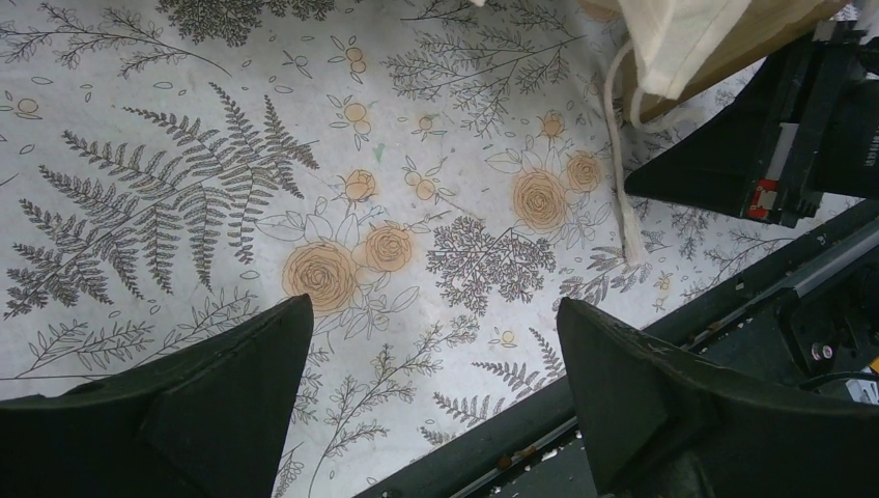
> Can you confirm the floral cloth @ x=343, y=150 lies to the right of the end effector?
No.
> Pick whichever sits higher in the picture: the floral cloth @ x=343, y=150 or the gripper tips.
The floral cloth @ x=343, y=150.
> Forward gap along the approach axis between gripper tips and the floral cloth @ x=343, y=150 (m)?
0.128
